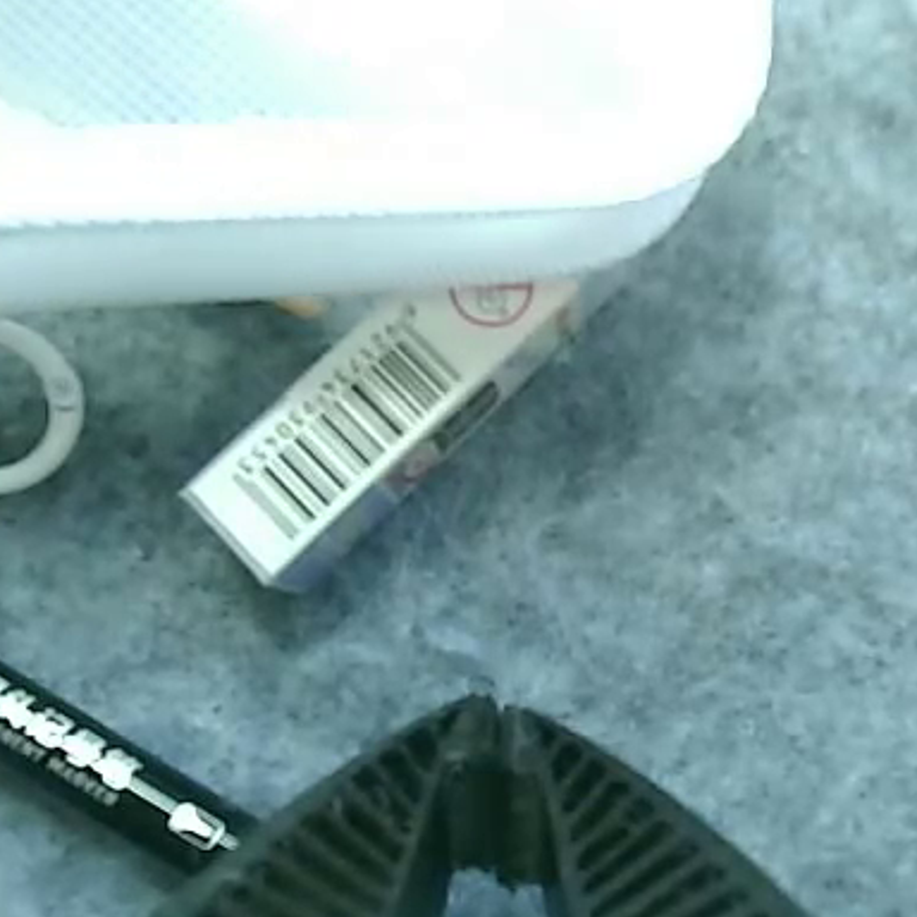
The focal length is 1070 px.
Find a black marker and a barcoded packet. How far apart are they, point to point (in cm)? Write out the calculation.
Black marker: at (5, 705), depth ≈ 12.8 cm
Barcoded packet: at (378, 431), depth ≈ 12.4 cm
Gap in the image plane ≈ 5.5 cm
Depth gap = 12.8 − 12.4 = 0.4 cm
Straight-line distance = √(gap in the image plane² + depth gap²) = √(5.5² + 0.4²) = 5.5 cm
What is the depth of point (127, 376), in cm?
14.2
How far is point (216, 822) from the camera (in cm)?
12.5
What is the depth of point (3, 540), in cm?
13.9
